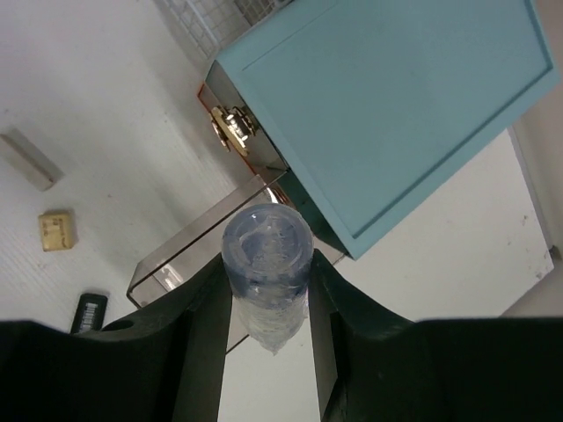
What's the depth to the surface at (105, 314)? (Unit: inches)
Roughly 13.4 in.

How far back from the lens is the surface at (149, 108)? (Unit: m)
Roughly 0.325 m.

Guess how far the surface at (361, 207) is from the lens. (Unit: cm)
Roughly 24.5 cm.

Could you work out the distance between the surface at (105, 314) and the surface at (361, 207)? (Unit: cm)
Roughly 27.1 cm.

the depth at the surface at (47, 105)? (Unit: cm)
Roughly 30.0 cm.

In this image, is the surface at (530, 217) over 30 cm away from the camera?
Yes.

